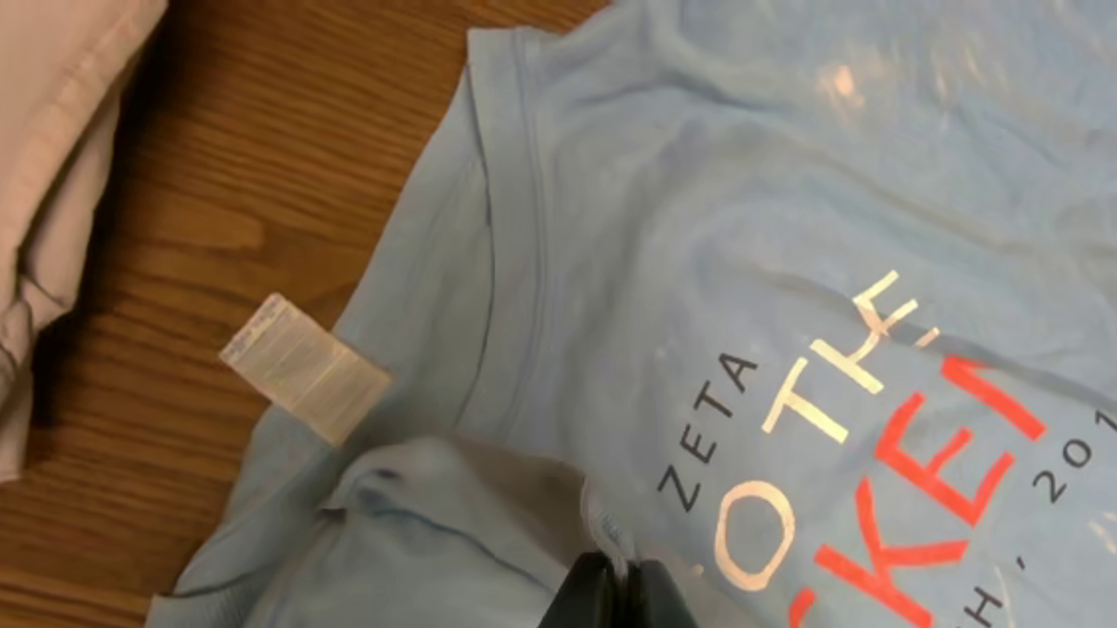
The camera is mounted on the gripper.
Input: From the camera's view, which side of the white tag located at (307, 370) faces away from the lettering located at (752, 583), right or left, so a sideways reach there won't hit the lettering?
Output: Left
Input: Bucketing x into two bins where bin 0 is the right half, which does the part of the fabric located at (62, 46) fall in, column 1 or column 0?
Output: Column 1
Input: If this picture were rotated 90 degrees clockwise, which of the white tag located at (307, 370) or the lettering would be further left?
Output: The lettering
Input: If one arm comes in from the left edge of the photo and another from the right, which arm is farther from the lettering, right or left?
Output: Left
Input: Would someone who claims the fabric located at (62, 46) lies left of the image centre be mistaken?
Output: No
